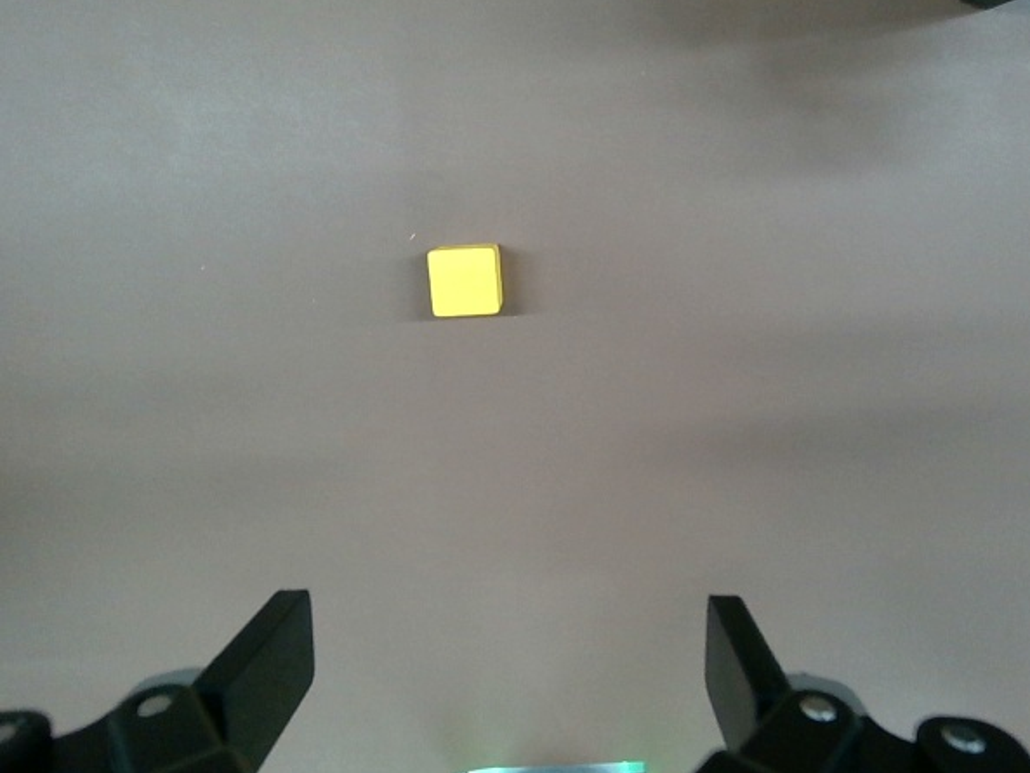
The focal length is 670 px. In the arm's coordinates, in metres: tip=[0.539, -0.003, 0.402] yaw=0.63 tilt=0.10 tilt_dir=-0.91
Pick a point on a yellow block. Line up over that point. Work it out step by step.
Yellow block: at (466, 280)
Going straight down, the gripper lands at: (540, 333)
Offset right in the picture: about -0.053 m
Offset up in the picture: about 0.049 m
Picture right, in the arm's axes = (cos(yaw), sin(yaw)) = (cos(0.63), sin(0.63)) = (0.808, 0.589)
Picture up, in the arm's axes = (-sin(yaw), cos(yaw)) = (-0.589, 0.808)
Move = offset right * picture right + offset up * picture up = -0.053 * (0.808, 0.589) + 0.049 * (-0.589, 0.808) = (-0.072, 0.008) m
New position = tip + move = (0.539, -0.003) + (-0.072, 0.008) = (0.467, 0.005) m
Length of the move = sqrt((-0.072)^2 + 0.008^2) = 0.072 m
Lined up before the move (within 0.02 m)? 0.072 >= 0.02, so no
